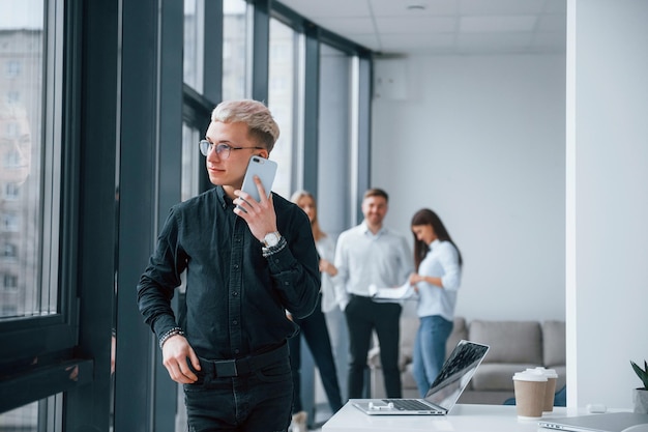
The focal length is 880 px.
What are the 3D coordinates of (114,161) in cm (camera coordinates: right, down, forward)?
(-68, -18, 284)

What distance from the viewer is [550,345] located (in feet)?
23.3

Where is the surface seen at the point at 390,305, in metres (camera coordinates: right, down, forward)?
(0.45, 0.60, 5.94)

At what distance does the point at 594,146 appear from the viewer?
2.86m

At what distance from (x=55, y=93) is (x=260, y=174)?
3.17 ft

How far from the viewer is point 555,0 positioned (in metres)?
6.19

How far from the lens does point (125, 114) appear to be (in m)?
3.01

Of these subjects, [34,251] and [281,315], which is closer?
[281,315]

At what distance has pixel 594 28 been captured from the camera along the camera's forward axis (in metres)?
2.88

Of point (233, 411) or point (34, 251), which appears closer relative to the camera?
point (233, 411)

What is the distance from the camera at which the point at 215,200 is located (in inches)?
84.4

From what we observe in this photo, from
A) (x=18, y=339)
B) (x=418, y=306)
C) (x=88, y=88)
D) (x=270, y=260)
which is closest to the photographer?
(x=270, y=260)

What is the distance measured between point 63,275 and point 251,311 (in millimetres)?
945

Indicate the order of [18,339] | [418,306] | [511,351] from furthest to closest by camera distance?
[511,351], [418,306], [18,339]

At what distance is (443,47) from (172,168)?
15.3 ft

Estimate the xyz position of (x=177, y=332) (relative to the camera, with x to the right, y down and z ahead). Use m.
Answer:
(-0.34, 0.27, 2.01)

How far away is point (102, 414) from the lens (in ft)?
9.26

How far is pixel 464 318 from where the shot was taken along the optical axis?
7.49 metres

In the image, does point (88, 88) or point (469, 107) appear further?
point (469, 107)

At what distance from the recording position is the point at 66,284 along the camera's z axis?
9.01 feet

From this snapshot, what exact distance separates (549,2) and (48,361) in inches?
190

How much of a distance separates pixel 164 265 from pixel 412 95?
237 inches

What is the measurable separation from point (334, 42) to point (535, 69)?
1900mm
